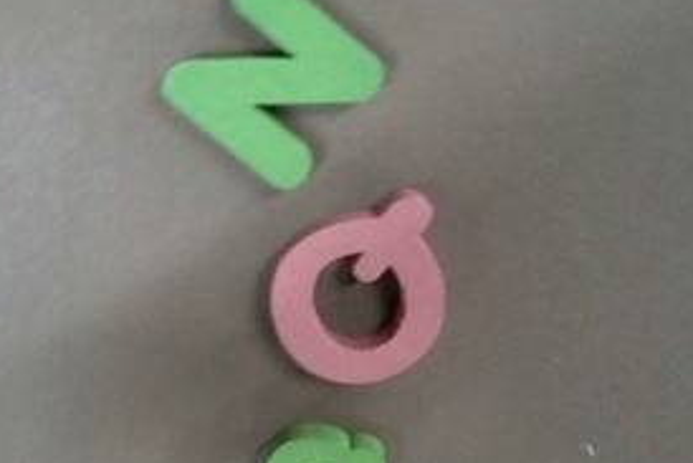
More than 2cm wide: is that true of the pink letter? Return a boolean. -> True
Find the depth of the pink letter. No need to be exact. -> 18cm
